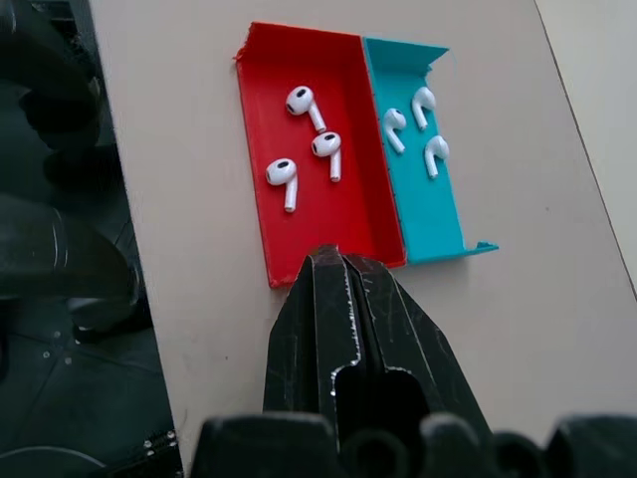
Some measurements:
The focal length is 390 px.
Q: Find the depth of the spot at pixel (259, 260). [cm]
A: ~22.2 cm.
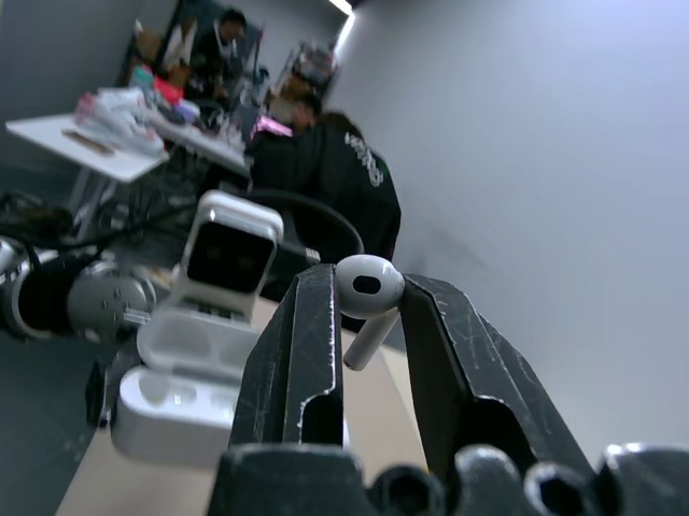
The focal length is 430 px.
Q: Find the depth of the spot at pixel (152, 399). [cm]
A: ~13.4 cm.
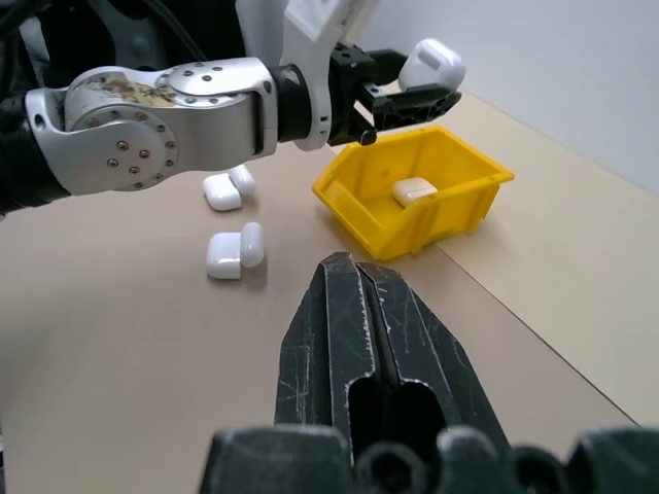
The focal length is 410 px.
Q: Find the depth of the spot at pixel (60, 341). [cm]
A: ~29.9 cm.
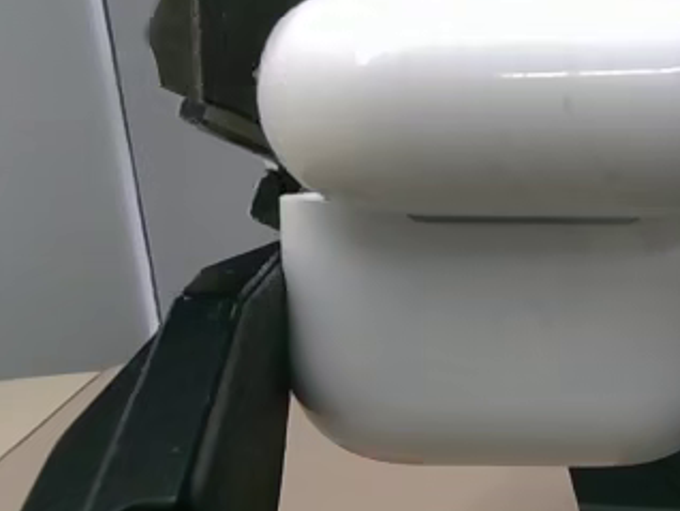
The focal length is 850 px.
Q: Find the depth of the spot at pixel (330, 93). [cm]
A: ~7.2 cm.
